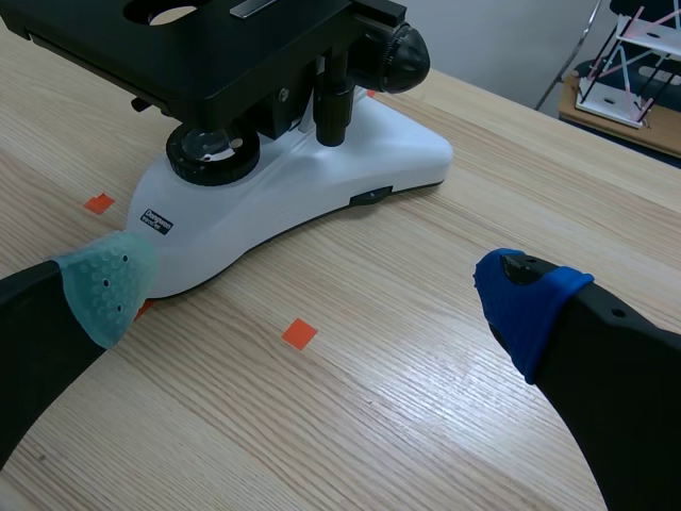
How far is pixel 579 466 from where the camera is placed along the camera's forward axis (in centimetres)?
27.4

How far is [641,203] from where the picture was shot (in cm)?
42.3

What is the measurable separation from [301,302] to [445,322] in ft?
0.372

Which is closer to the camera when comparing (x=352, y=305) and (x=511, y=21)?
(x=352, y=305)

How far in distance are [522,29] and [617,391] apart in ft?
4.675

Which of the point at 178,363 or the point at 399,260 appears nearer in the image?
the point at 178,363

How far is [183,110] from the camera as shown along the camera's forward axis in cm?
17.0

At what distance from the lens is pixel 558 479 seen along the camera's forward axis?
268 millimetres

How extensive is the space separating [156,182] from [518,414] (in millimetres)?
304

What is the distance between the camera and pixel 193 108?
16.7cm

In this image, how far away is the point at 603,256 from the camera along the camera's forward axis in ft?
1.243

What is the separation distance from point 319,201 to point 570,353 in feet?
0.904

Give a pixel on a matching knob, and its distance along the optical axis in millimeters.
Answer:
(400, 55), 289 millimeters

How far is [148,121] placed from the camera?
0.427 metres

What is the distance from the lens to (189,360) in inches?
11.45

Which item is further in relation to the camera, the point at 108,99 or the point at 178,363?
the point at 108,99

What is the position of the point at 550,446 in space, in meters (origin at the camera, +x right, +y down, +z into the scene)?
(0.138, 0.131, 0.280)

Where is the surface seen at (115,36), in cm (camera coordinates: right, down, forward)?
(-10.4, -9.7, 18.4)
